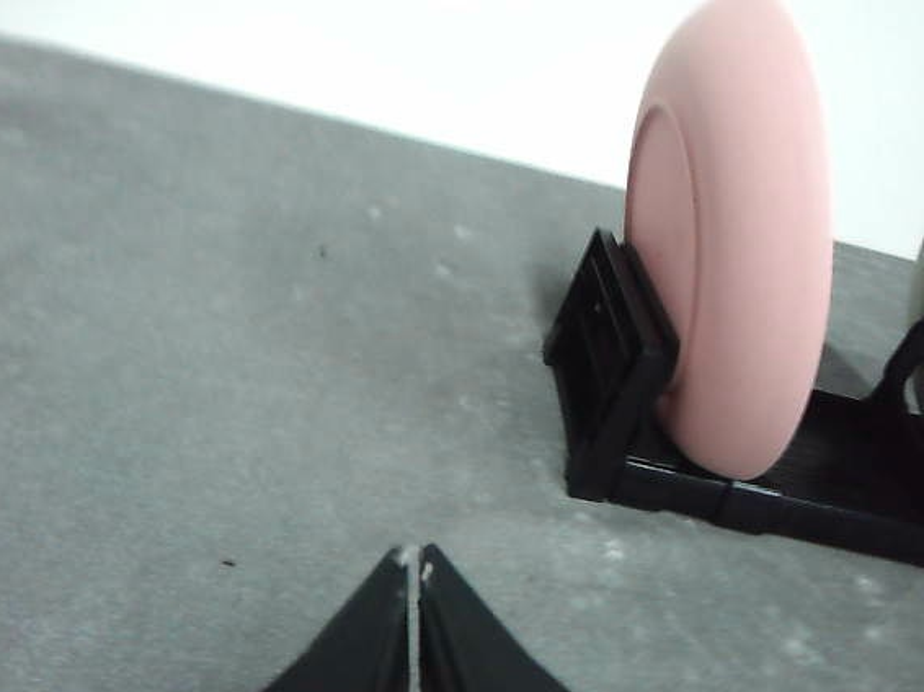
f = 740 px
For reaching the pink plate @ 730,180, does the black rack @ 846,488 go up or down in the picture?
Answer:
up
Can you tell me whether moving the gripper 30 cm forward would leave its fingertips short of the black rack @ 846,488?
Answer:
no
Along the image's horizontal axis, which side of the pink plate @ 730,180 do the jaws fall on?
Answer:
left
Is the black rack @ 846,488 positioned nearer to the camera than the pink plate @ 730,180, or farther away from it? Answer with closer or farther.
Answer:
farther
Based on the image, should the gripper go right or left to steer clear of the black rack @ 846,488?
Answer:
left
